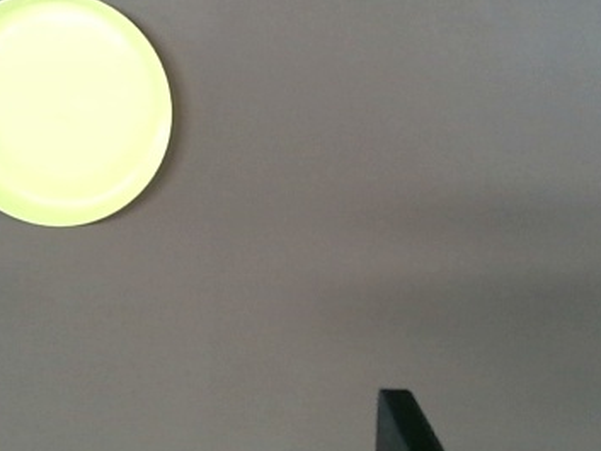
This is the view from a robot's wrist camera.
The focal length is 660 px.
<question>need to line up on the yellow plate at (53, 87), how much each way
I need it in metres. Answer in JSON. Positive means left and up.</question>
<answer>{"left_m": 0.129, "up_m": 0.080}</answer>
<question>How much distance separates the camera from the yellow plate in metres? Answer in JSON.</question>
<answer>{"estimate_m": 0.523}</answer>
